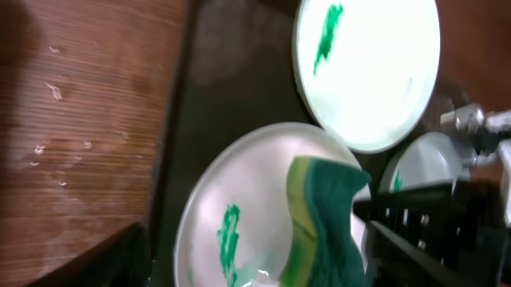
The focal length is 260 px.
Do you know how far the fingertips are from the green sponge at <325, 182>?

Roughly 12.3 cm

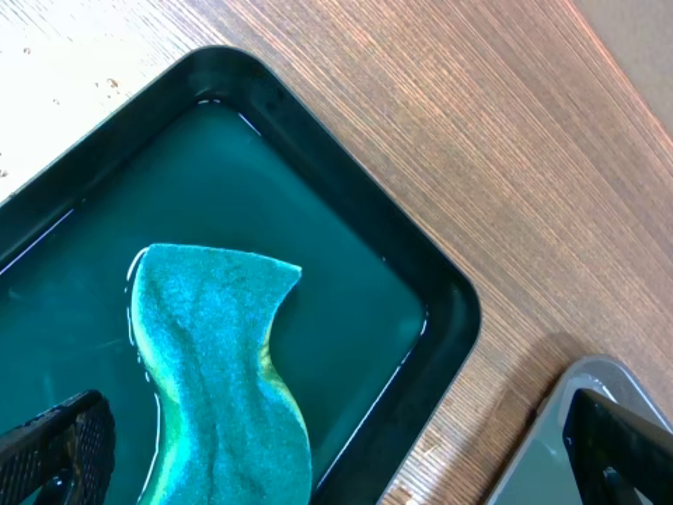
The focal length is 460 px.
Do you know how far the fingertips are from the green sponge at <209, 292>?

Roughly 10.6 cm

